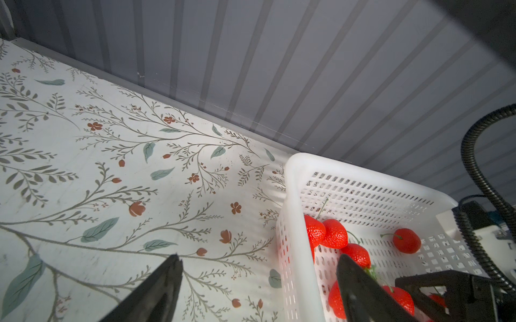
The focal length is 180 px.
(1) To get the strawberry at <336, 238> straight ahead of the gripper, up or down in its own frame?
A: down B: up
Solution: A
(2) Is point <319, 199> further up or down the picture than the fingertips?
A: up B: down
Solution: A
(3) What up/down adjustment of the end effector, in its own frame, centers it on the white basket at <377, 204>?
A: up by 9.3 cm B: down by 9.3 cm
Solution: B
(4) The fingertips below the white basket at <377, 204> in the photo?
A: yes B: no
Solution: A
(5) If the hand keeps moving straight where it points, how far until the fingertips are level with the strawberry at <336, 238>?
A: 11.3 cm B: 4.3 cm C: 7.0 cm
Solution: A
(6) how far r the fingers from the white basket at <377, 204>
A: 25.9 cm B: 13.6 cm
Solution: A
